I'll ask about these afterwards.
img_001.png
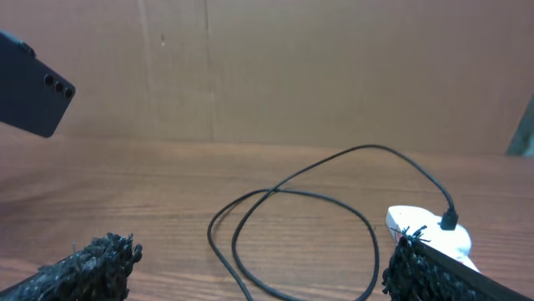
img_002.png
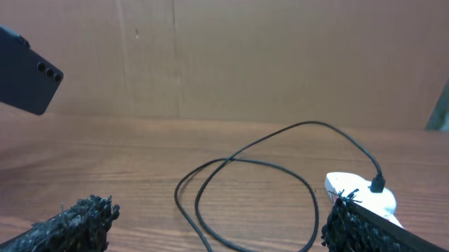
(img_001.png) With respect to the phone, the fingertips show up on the right side of the frame.
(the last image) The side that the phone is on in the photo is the left.
